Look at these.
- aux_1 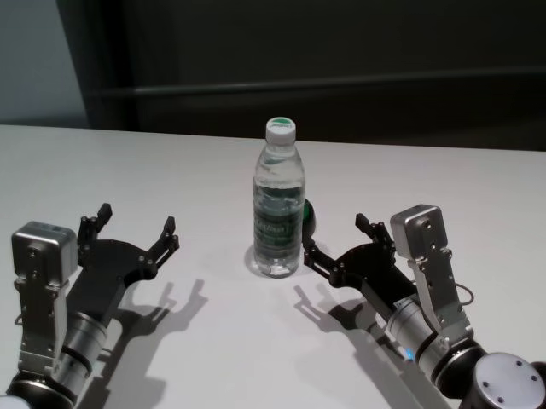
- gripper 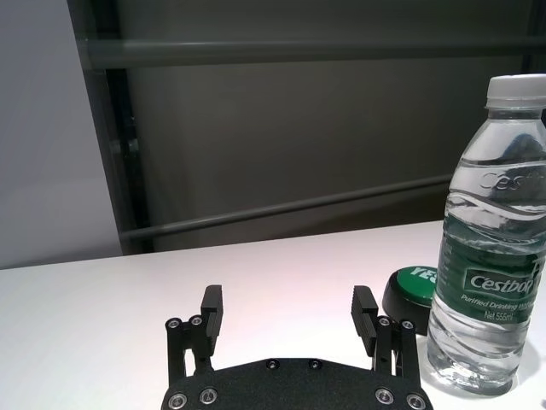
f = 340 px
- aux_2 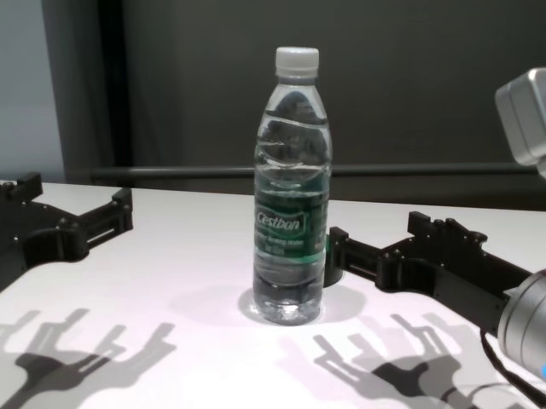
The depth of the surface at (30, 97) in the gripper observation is 422 millimetres.
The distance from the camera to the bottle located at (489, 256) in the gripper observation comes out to 211 millimetres.
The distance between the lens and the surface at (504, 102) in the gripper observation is 201 millimetres.
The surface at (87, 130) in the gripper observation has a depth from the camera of 453 millimetres.
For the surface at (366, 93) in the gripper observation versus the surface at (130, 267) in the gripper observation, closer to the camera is the surface at (130, 267) in the gripper observation.
